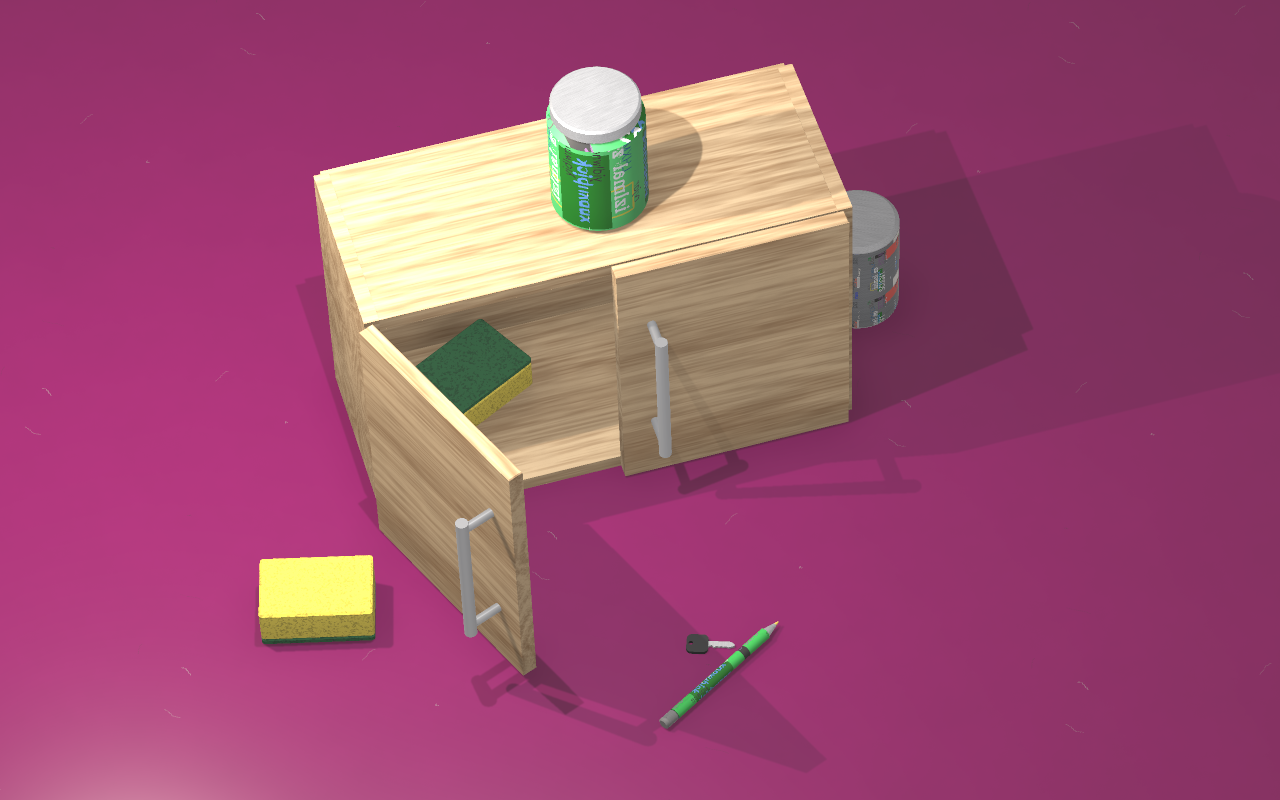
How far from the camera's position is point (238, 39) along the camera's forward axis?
17.013 feet

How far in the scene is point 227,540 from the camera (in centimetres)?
481.2

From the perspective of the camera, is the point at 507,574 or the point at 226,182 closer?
the point at 507,574

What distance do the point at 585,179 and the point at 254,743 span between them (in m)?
0.552

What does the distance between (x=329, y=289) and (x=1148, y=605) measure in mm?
754

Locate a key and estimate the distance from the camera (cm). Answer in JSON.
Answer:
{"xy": [703, 644], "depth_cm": 472.4}

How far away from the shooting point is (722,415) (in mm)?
4816

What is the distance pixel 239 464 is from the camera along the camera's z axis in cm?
486.5

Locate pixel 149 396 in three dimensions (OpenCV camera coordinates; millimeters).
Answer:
(-434, -3, 4917)

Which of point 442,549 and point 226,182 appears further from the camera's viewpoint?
point 226,182

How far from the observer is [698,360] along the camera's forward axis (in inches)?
186.97

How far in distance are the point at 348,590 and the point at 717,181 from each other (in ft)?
1.534

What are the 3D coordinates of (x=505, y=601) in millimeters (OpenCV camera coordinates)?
(-112, 168, 4651)

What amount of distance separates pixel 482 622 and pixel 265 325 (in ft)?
1.454

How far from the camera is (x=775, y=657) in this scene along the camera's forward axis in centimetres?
471.7

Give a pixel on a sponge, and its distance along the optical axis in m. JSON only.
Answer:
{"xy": [317, 599], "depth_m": 4.719}

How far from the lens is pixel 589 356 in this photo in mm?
4915

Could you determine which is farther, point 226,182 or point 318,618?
point 226,182

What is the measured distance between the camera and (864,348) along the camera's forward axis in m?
4.929
